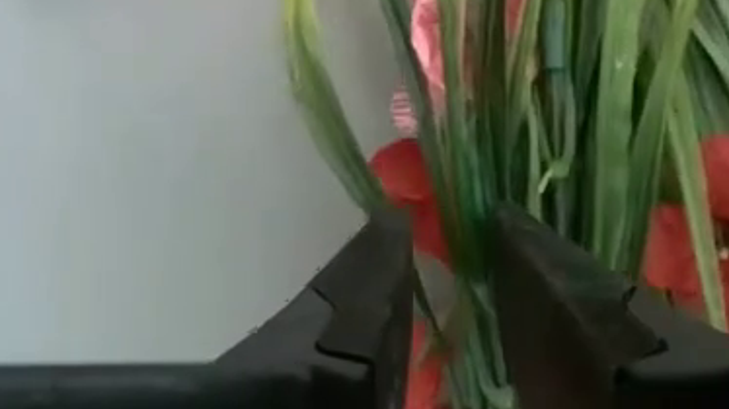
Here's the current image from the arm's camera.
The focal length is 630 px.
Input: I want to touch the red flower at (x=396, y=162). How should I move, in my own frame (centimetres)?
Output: left: 0.8 cm, then up: 0.8 cm, then forward: 1.2 cm
